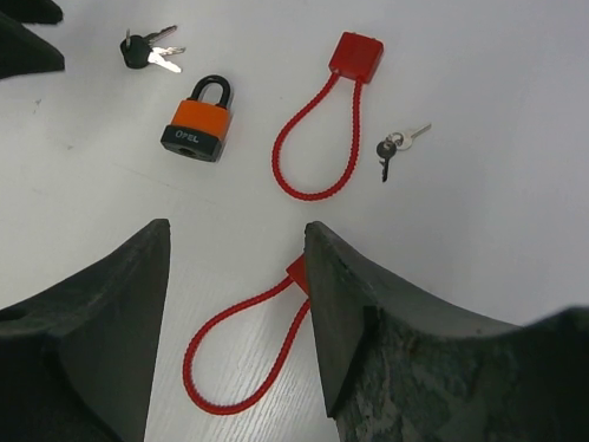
Width-wise, the red tag seen at (357, 57) comes in at 1.3 inches.
From the key seen at (138, 51) to the padlock seen at (200, 127) it is 3.9 inches.
The red tag seen at (357, 57) appears at a camera distance of 14.0 inches.
